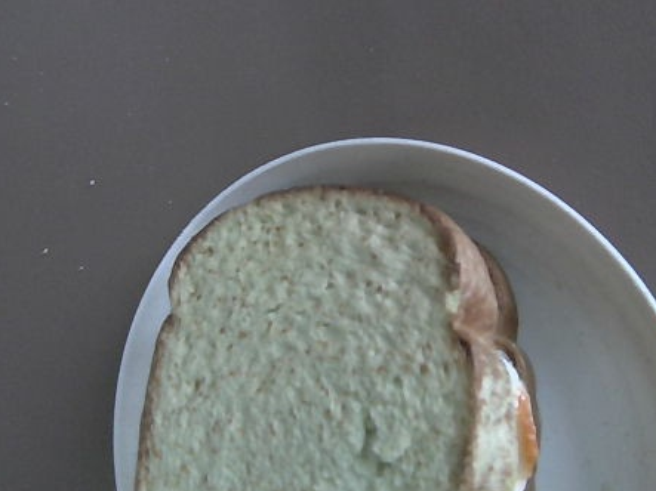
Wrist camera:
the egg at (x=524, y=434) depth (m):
0.165
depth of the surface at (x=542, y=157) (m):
0.204
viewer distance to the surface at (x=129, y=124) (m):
0.290
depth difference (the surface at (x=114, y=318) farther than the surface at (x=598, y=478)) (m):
0.100
